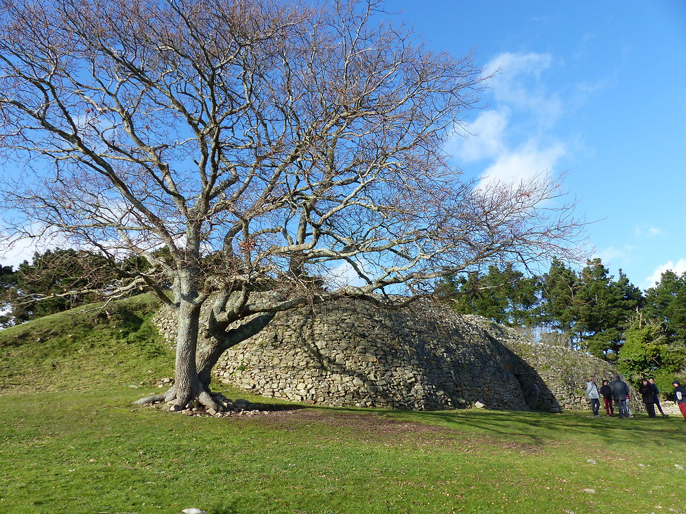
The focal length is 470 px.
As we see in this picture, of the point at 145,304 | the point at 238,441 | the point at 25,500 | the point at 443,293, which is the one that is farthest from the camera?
the point at 145,304

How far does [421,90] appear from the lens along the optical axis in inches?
511

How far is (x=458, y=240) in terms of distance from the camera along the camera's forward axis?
36.7 feet

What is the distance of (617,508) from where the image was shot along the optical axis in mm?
7340

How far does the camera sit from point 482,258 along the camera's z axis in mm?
11383

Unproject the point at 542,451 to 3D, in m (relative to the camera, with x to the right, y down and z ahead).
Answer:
(5.18, 5.04, 12.09)

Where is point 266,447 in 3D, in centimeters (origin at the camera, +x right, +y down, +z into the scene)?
(-163, 408, 996)

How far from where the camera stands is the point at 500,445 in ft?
40.7

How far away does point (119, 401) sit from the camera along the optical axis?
46.4 ft

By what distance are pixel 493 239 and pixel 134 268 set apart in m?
10.6

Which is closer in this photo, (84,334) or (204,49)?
(204,49)

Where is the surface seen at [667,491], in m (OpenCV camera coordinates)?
(6.03, 4.35, 8.66)

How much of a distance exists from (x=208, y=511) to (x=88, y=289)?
31.0 ft

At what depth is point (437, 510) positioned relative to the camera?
21.7 ft

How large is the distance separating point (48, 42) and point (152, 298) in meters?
17.1

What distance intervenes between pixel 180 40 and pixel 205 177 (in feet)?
12.5

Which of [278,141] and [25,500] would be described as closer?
[25,500]

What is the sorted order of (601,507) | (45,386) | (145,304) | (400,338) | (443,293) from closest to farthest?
(601,507)
(443,293)
(45,386)
(400,338)
(145,304)

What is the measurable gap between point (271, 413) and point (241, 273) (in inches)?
188

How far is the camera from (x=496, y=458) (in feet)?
35.0

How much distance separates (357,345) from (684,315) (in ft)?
161

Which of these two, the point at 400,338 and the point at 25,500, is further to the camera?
the point at 400,338

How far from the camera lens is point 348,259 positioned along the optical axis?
13.0 m
